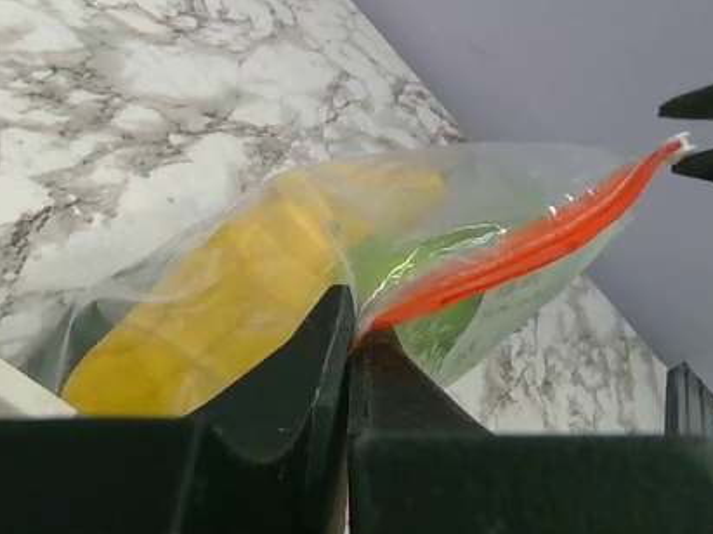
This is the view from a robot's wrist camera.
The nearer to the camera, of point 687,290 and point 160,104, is point 160,104.
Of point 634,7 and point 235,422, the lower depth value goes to point 235,422.
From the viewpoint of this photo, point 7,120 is fifteen inches away.
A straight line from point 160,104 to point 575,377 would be eighteen inches long.
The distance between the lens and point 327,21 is thirty inches.
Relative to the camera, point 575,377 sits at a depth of twenty-six inches.
